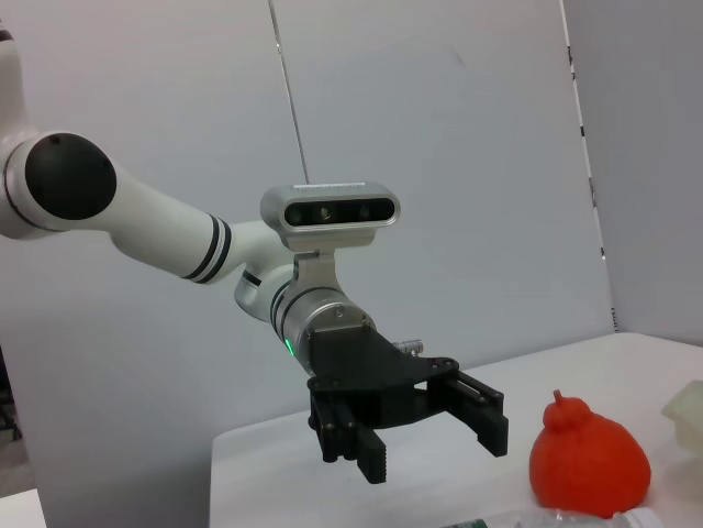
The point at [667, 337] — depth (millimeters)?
roughly 923 mm
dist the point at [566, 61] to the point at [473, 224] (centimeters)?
roughly 27.3 cm
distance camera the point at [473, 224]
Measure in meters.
roughly 0.963 m
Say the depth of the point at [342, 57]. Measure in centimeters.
roughly 90.7 cm
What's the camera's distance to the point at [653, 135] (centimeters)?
roughly 86.4 cm
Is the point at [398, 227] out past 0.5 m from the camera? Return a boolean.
true
